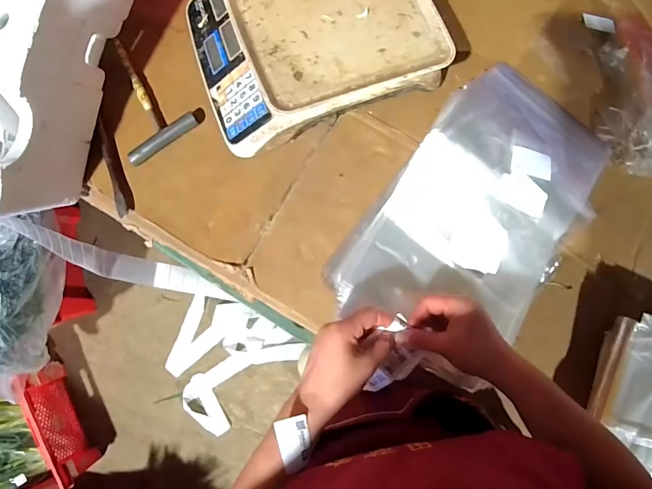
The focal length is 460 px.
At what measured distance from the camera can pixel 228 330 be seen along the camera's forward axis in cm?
140.9

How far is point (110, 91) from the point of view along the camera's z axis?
56.2 cm

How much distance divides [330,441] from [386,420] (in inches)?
2.53

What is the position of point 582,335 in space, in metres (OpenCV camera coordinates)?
(0.332, 0.108, 0.515)

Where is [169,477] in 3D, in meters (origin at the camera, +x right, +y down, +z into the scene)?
(-0.560, 0.792, 1.371)

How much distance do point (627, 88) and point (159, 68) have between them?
65.8 cm

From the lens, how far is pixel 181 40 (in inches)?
23.03

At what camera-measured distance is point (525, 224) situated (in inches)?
19.10

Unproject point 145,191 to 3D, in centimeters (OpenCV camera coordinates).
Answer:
(-23.2, -7.4, 55.5)

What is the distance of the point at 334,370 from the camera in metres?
0.396

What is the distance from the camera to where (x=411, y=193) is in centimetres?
51.3

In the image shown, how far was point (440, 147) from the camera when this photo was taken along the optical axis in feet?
1.620

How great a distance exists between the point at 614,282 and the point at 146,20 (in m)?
0.765

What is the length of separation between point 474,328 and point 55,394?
1463mm

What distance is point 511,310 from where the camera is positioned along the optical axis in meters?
0.506

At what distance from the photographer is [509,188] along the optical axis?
0.485 metres

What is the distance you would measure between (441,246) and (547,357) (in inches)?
7.82
